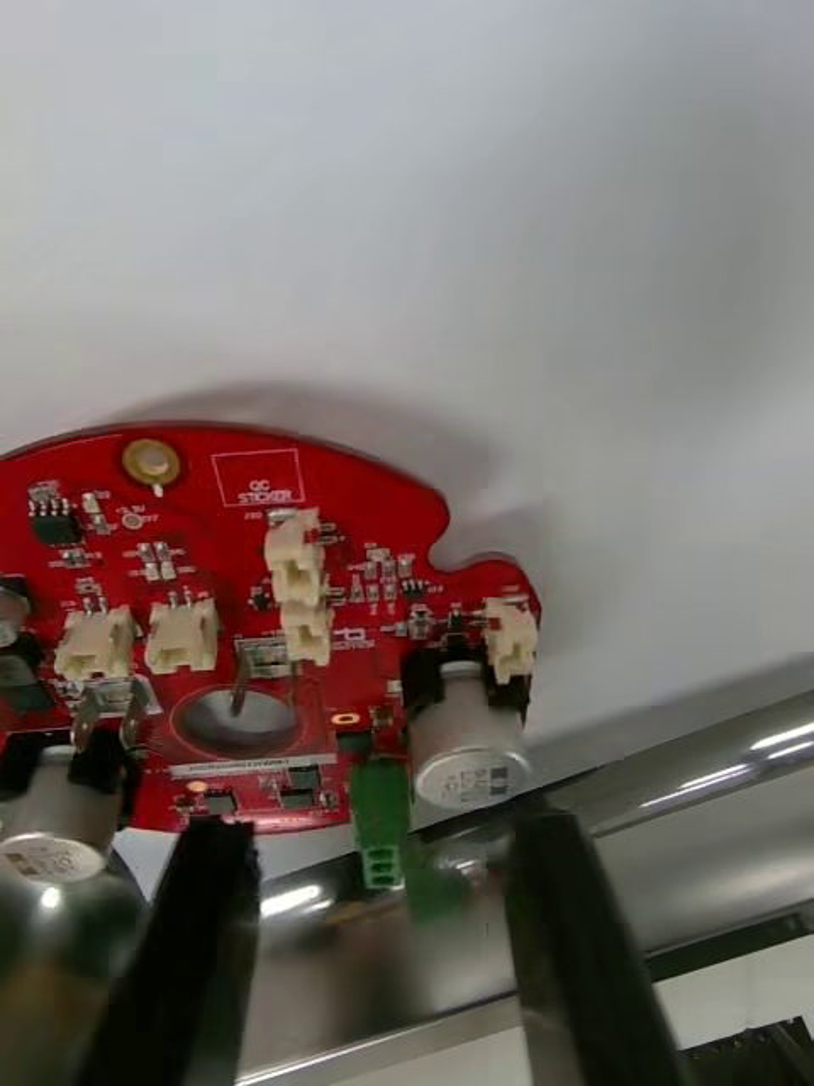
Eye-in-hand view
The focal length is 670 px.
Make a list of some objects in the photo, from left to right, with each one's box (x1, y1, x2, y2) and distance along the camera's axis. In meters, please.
- red circuit board: [0, 423, 539, 833], 0.078 m
- shiny metal bar: [241, 694, 814, 1083], 0.127 m

